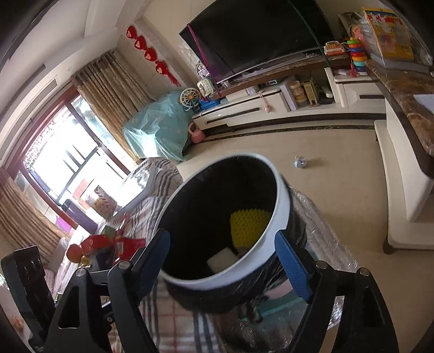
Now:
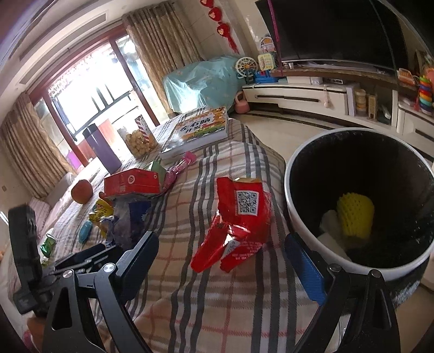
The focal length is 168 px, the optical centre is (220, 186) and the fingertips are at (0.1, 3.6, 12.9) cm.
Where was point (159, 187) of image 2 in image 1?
[109, 242]
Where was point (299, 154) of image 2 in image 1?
[171, 203]
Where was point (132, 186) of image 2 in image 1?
[93, 246]
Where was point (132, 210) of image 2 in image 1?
[98, 259]
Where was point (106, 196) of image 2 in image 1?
[84, 254]
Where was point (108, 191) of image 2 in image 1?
[84, 250]
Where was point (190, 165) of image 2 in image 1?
[127, 222]
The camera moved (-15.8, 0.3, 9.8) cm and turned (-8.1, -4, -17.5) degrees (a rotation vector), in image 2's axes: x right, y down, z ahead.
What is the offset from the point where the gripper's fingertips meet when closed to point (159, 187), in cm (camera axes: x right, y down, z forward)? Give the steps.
Match in image 1: (109, 242)
Lens distortion: too large to triangulate
Depth by eye: about 22.6 cm
Right of the camera: about -8.7 cm
Down from the camera: about 0.1 cm
Offset = (right, down, depth) - fingertips = (-8.7, 0.1, 22.6) - (0.1, 3.6, 12.9) = (-8.8, -3.5, 9.7) cm
Is that point where the fingertips would close? no
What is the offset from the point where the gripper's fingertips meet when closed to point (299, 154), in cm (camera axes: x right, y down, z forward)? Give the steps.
Match in image 1: (171, 203)
Lens distortion: too large to triangulate
Depth by eye: about 18.0 cm
Right of the camera: about 9.3 cm
Down from the camera: about -3.8 cm
Offset = (right, down, depth) - fingertips = (9.3, -3.8, 18.0) - (0.1, 3.6, 12.9) = (9.2, -7.4, 5.1) cm
Is that point where the fingertips would close? no
